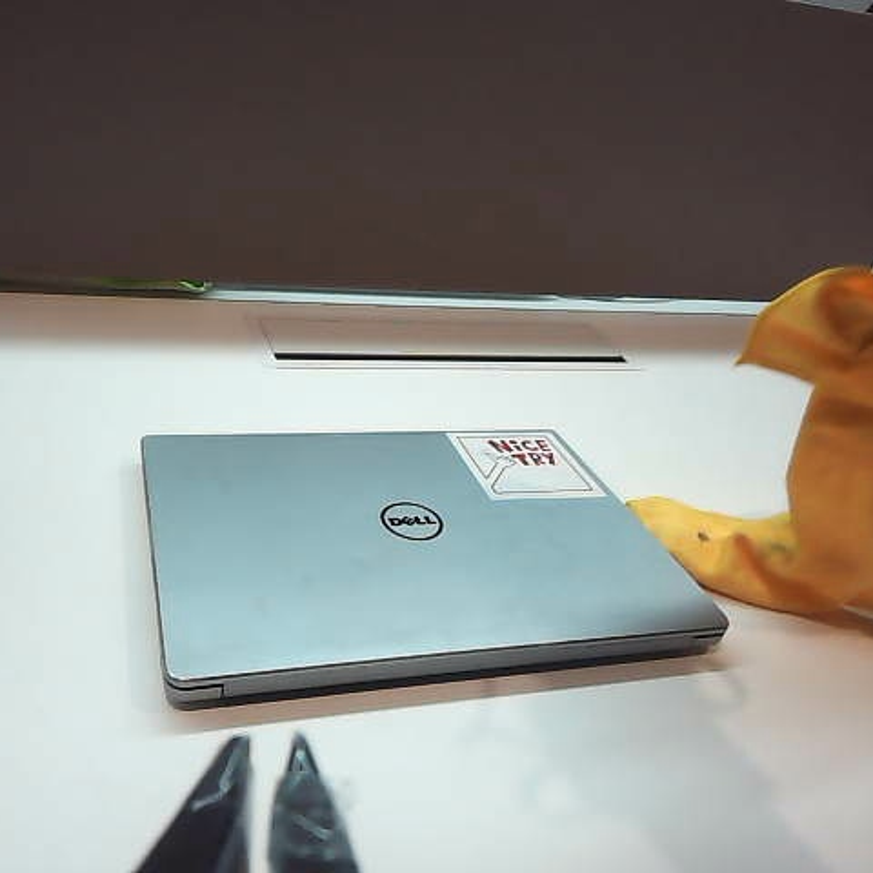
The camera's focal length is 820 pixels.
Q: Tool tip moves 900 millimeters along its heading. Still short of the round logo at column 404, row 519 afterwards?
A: No.
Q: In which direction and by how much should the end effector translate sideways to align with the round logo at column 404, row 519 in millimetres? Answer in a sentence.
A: I need to move sideways to line up with the round logo at column 404, row 519, and the move is 40 millimeters to the right.
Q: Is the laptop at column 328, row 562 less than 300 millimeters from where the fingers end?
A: No.
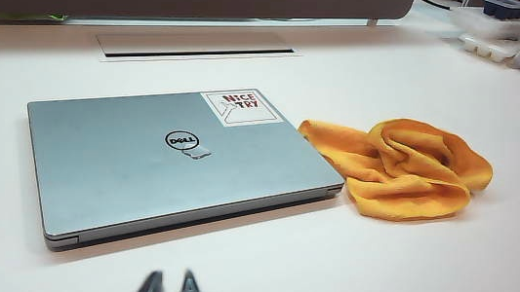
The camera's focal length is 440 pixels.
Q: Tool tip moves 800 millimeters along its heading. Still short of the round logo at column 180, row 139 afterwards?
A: No.
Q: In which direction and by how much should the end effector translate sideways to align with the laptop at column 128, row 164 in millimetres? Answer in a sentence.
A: I need to move sideways to line up with the laptop at column 128, row 164, and the move is 87 millimeters to the left.
